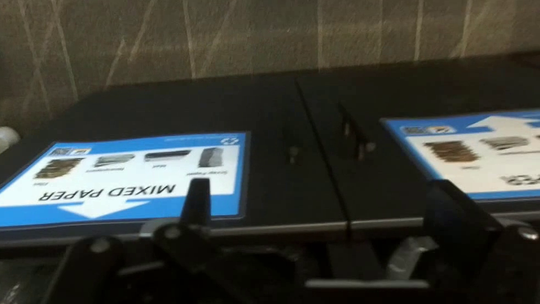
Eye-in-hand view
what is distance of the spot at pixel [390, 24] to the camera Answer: 94.0 centimeters, roughly.
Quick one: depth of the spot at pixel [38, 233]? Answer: Depth: 35.8 centimeters.
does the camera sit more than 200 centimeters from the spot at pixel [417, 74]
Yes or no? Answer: No
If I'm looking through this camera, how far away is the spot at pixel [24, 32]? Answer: I'd say 92.1 centimeters.
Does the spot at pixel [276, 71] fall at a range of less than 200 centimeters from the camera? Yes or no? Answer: Yes
